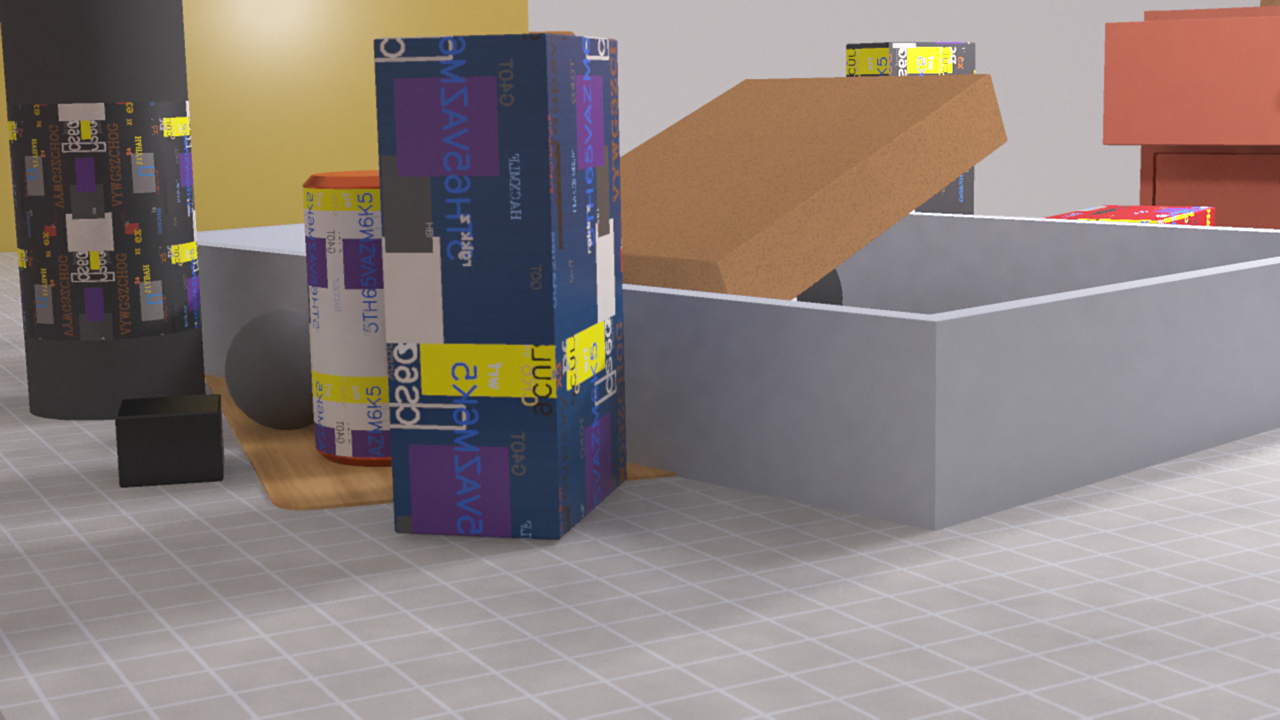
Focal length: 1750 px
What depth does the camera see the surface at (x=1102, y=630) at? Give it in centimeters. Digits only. 50
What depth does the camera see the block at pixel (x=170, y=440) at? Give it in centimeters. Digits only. 71
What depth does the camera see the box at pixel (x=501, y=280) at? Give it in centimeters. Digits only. 60
